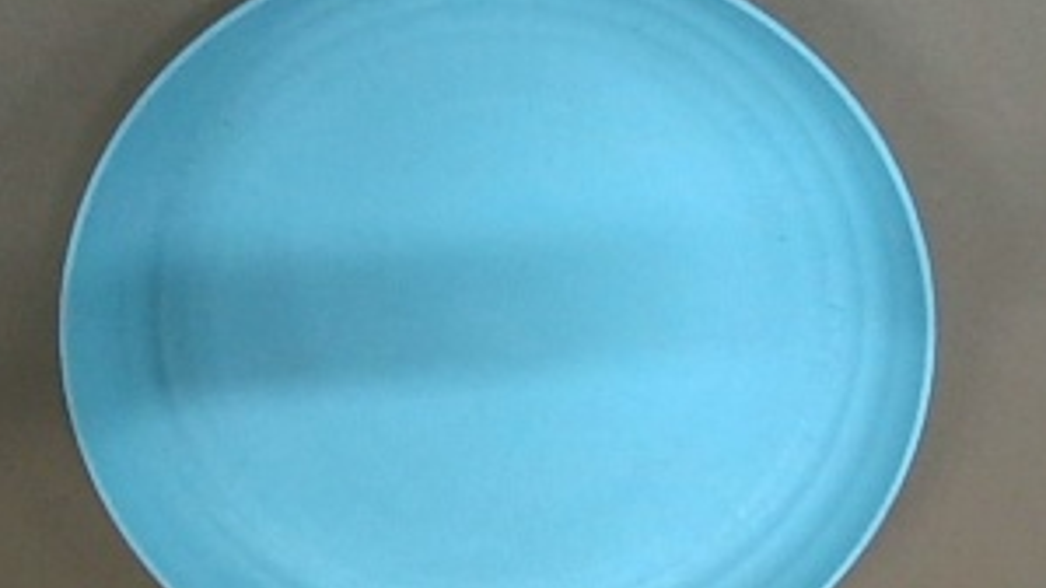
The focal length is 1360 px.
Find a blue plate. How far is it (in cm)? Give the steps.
Pixel: (505, 295)
Edges: (64, 329), (932, 329)
Size in the image = 932 - 64 = 868 px
True size ≈ 20.2 cm
Depth = focal length × true size / size in the image = 1360 × 20.2 / 868 = 31.6 cm
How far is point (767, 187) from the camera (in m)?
0.31
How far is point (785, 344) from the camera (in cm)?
32.5
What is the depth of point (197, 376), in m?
0.33
